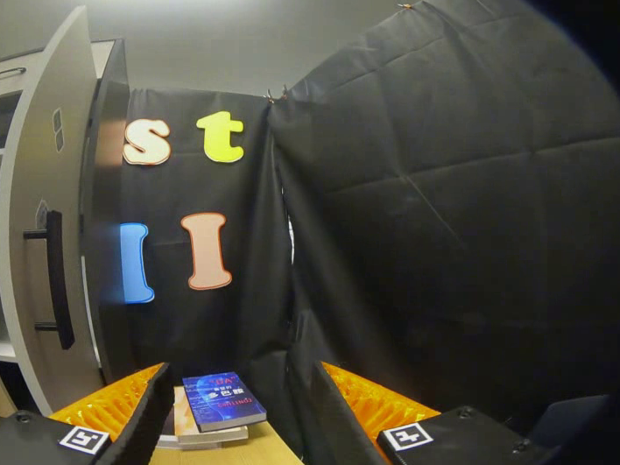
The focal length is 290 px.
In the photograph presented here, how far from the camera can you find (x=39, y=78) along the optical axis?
0.13 m

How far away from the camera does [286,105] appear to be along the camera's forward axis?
1.09m

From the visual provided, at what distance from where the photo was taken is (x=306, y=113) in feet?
3.19

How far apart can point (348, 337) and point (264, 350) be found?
396 mm

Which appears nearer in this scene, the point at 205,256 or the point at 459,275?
the point at 459,275

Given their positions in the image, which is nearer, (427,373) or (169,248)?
(427,373)

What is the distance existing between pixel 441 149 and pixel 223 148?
87.0cm

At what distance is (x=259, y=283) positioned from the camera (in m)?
1.08

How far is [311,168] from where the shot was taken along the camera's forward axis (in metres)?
0.95

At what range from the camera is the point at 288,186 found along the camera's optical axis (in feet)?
3.54

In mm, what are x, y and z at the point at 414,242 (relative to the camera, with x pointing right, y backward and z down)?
(254, -647, 22)

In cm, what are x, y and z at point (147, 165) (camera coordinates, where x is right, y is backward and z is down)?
(-60.6, -92.6, -30.9)

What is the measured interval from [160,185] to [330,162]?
0.63 meters

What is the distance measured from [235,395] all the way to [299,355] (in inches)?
16.73

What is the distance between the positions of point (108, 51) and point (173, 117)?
69.0cm

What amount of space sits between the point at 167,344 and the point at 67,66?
1035 millimetres

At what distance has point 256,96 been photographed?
3.985ft

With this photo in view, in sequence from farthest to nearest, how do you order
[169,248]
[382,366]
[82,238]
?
[169,248] > [382,366] > [82,238]

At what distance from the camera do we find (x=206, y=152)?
3.482ft

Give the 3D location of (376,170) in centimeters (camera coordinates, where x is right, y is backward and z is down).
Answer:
(18.1, -72.3, -18.5)

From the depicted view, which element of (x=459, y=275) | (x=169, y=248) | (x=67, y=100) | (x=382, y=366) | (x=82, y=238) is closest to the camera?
(x=67, y=100)

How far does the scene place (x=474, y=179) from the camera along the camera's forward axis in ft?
1.66

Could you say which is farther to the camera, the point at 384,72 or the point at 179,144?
the point at 179,144
